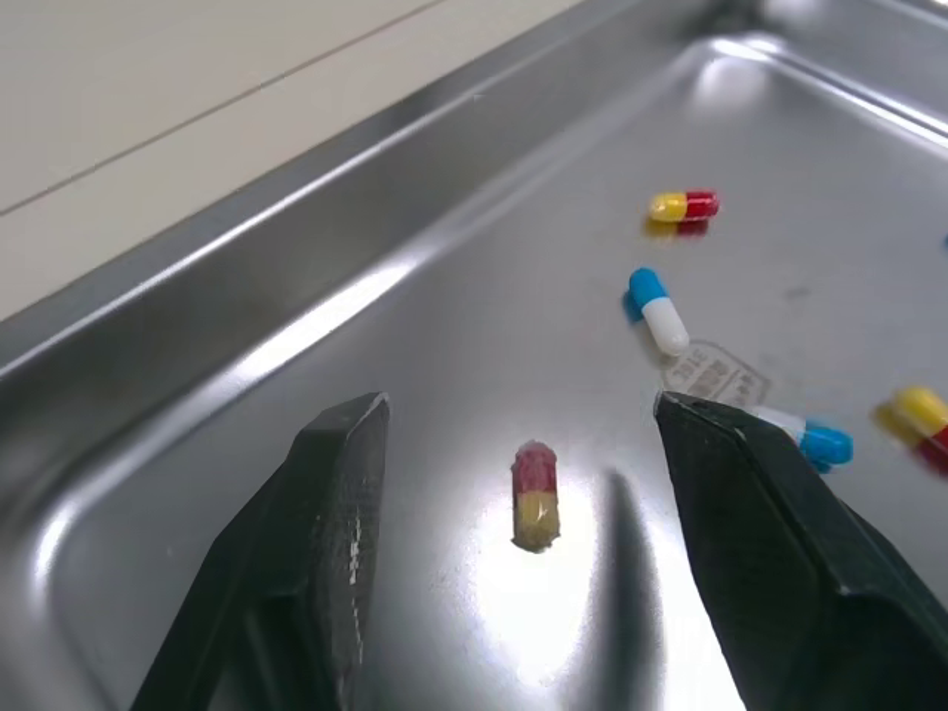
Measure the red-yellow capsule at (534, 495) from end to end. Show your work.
True size ≈ 2.2 cm
Opposite edges: (534, 442), (536, 551)
Size in pixels = √((536 - 534)² + (551 - 442)²) = 109 px
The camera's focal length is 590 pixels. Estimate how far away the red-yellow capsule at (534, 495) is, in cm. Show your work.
Distance from the camera = focal length · true size / size in pixels = 590 · 2.2 / 109 = 11.9 cm
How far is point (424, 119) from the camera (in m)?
0.15
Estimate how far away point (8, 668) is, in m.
0.09
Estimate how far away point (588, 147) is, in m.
0.18
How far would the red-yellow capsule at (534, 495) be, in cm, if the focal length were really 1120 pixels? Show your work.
Distance from the camera = focal length · true size / size in pixels = 1120 · 2.2 / 109 = 22.6 cm
